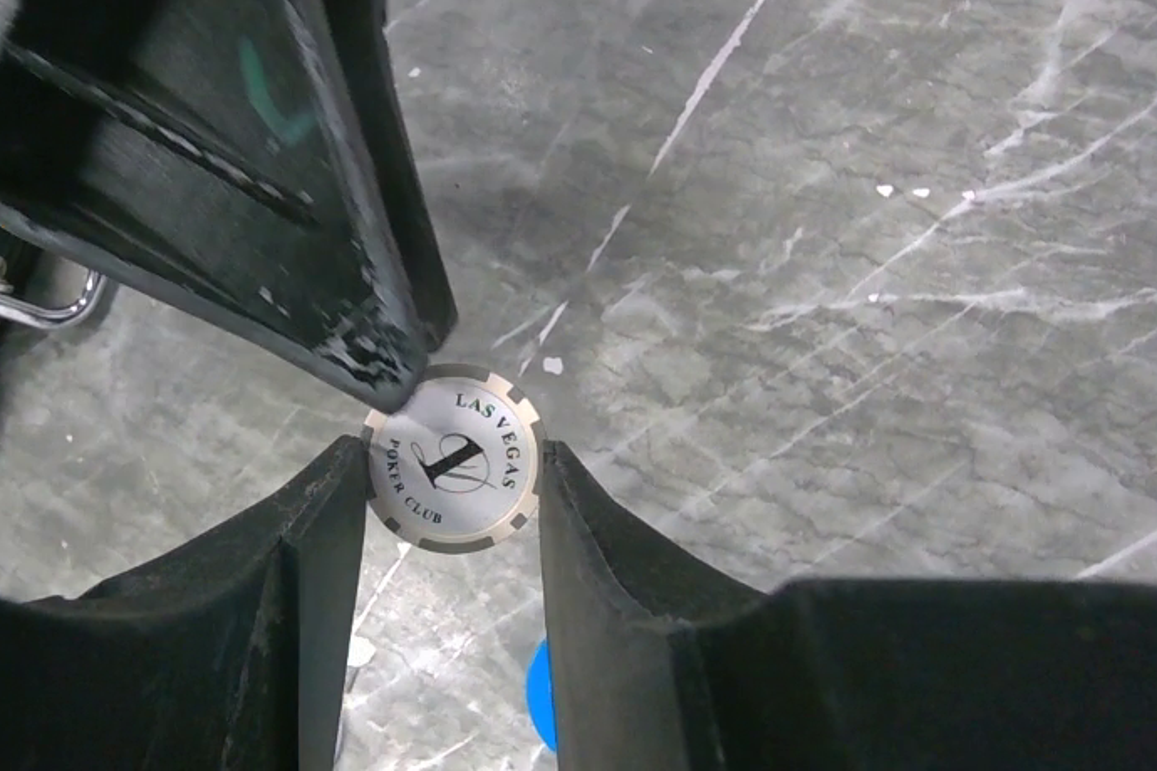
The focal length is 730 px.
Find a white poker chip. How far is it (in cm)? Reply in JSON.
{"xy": [455, 448], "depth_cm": 14.9}
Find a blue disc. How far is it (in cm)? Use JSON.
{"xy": [534, 696], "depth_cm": 23.6}
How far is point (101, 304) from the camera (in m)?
0.311
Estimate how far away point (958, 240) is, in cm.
22.7
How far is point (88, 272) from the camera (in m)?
0.312
